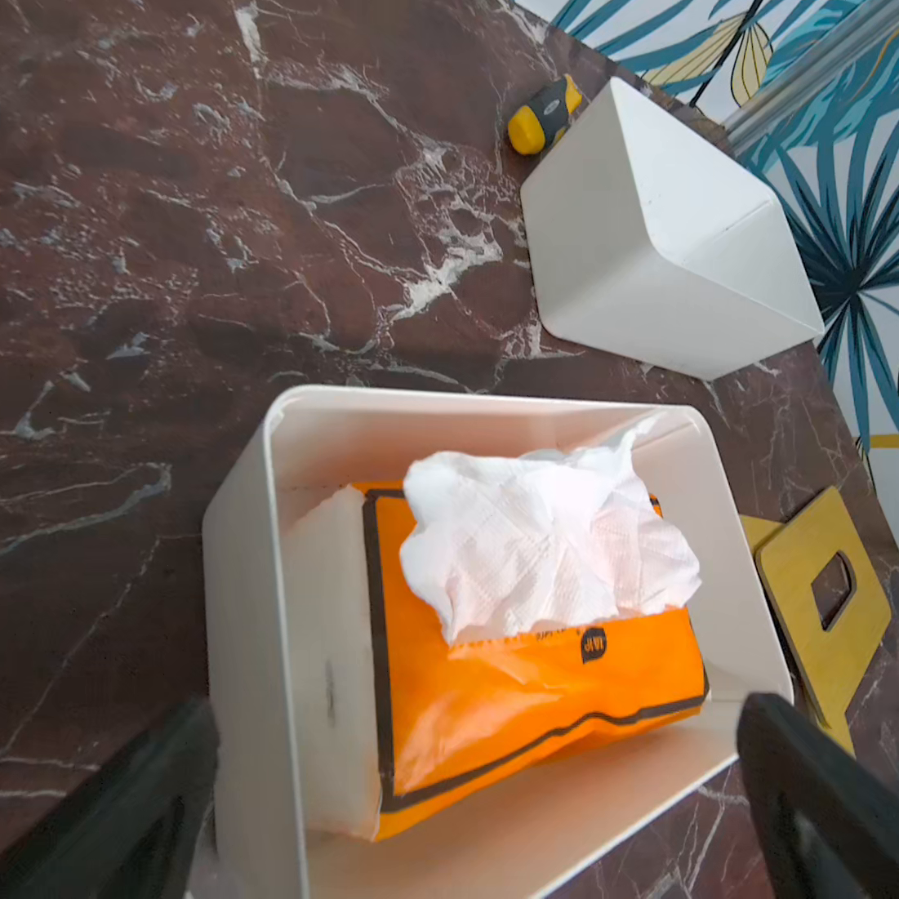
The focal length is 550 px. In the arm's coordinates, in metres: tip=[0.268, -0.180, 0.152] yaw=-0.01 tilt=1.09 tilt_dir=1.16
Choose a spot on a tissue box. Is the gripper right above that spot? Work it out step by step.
Tissue box: at (523, 832)
Going straight down, the gripper lands at: (239, 717)
Offset right in the image ≈ 0.069 m
Offset up in the image ≈ -0.029 m
Image right, in the arm's axes = (cos(yaw), sin(yaw)) = (cos(-0.01), sin(-0.01)) = (1.000, -0.010)
Image up, in the arm's axes = (-sin(yaw), cos(yaw)) = (0.010, 1.000)
Move = offset right · image right + offset up · image up = 0.069 · (1.000, -0.010) + (-0.029) · (0.010, 1.000) = (0.069, -0.030) m
Target = tip + move = (0.268, -0.180) + (0.069, -0.030) = (0.337, -0.210) m
Length of the move = √(0.069² + (-0.030)²) = 0.075 m
Lined up (within 0.02 m)? 0.075 ≥ 0.02, so no
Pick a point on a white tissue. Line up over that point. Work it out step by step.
White tissue: at (540, 546)
Going straight down, the gripper lands at: (239, 717)
Offset right in the image ≈ 0.059 m
Offset up in the image ≈ 0.046 m
Image right, in the arm's axes = (cos(yaw), sin(yaw)) = (cos(-0.01), sin(-0.01)) = (1.000, -0.010)
Image up, in the arm's axes = (-sin(yaw), cos(yaw)) = (0.010, 1.000)
Move = offset right · image right + offset up · image up = 0.059 · (1.000, -0.010) + 0.046 · (0.010, 1.000) = (0.059, 0.045) m
Target = tip + move = (0.268, -0.180) + (0.059, 0.045) = (0.327, -0.135) m
Length of the move = √(0.059² + 0.045²) = 0.074 m
Lined up before moving (within 0.02 m)? 0.074 ≥ 0.02, so no
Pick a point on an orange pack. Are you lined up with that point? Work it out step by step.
Orange pack: at (486, 706)
Going straight down, the gripper lands at: (239, 717)
Offset right in the image ≈ 0.044 m
Offset up in the image ≈ 0.002 m
Image right, in the arm's axes = (cos(yaw), sin(yaw)) = (cos(-0.01), sin(-0.01)) = (1.000, -0.010)
Image up, in the arm's axes = (-sin(yaw), cos(yaw)) = (0.010, 1.000)
Move = offset right · image right + offset up · image up = 0.044 · (1.000, -0.010) + 0.002 · (0.010, 1.000) = (0.044, 0.002) m
Target = tip + move = (0.268, -0.180) + (0.044, 0.002) = (0.312, -0.178) m
Length of the move = √(0.044² + 0.002²) = 0.044 m
Lined up (within 0.02 m)? 0.044 ≥ 0.02, so no
